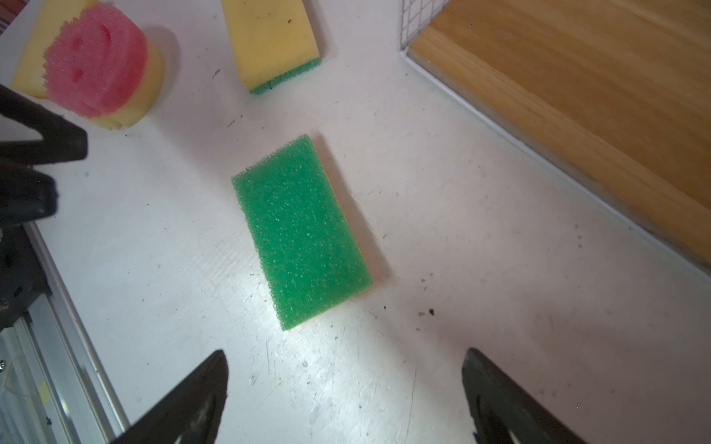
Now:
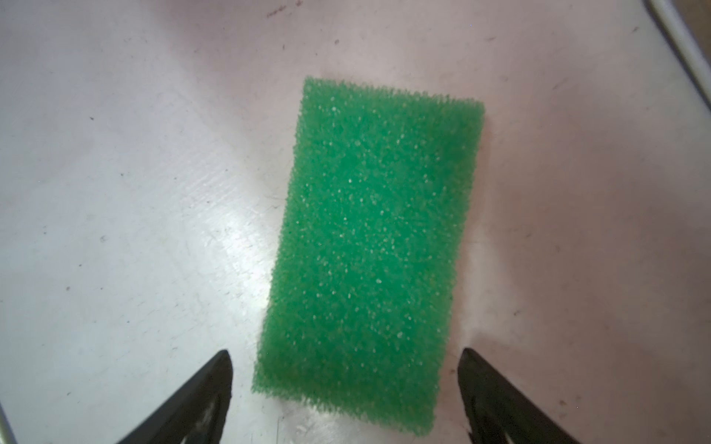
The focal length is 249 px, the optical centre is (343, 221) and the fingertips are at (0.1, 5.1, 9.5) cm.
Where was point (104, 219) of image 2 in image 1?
[158, 255]
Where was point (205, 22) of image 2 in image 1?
[198, 140]
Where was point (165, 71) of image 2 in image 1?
[181, 168]
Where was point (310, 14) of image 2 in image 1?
[248, 119]
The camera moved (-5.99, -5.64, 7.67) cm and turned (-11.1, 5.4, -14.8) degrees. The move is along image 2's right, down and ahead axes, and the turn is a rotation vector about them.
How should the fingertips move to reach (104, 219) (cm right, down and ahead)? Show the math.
Match in image 1: (158, 255)
Lens distortion: small
Corrected for the turn = (158, 255) rotated by (11.1, -5.4, 14.8) degrees = (120, 152)
Shift in y = 152 - 219 = -67 px
Pixels from centre = 152 - 221 = -69 px
Depth = (focal length × move down - pixels from centre × move ahead) / shift = (249 × (-5.64) - (-69) × 7.67) / (-67) = (-1404.36 - (-529.23)) / (-67) = -875.13 / (-67) = 13.1 cm
Right of the camera = (x - centre x) × depth / focal length = (104 - 343) × 13.1 / 249 = -12.6 cm
Down from the camera = (y - centre y) × depth / focal length = (219 - 221) × 13.1 / 249 = -0.1 cm
From the fingertips = (right, down, depth) - fingertips = (-12.6, -0.1, 13.1) - (0.1, 5.1, 9.5) = (-12.7, -5.2, 3.6) cm
Between the fingers? no
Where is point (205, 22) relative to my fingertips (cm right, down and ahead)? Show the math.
Match in image 1: (198, 140)
Lens distortion: small
Corrected for the turn = (198, 140) rotated by (11.1, -5.4, 14.8) degrees = (184, 30)
Shift in x = 184 - 205 = -21 px
Pixels from centre = 184 - 343 = -159 px
Depth = (focal length × move right - pixels from centre × move ahead) / shift = (249 × (-5.99) - (-159) × 7.67) / (-21) = (-1491.51 - (-1219.53)) / (-21) = -271.98 / (-21) = 13.0 cm
Right of the camera ≈ -7.3 cm
Down from the camera ≈ -9.7 cm
From the fingertips = (right, down, depth) - fingertips = (-7.3, -9.7, 13.0) - (0.1, 5.1, 9.5) = (-7.4, -14.8, 3.5) cm
Between the fingers? no
